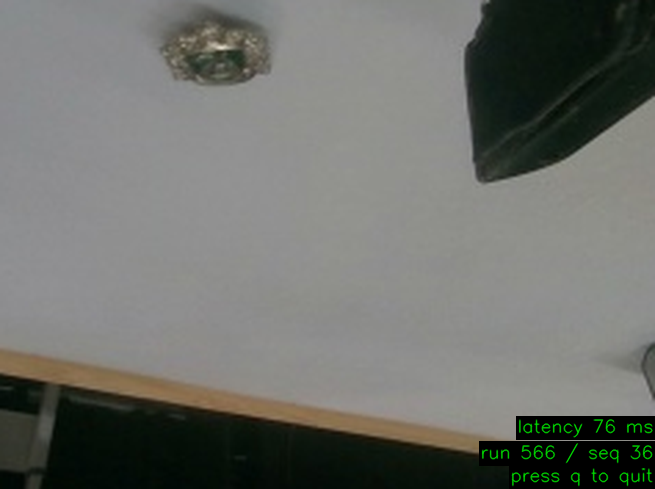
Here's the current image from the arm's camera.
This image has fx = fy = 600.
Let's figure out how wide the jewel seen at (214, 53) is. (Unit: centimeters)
approximately 3.5 centimetres
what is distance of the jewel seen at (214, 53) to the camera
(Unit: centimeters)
approximately 18.8 centimetres
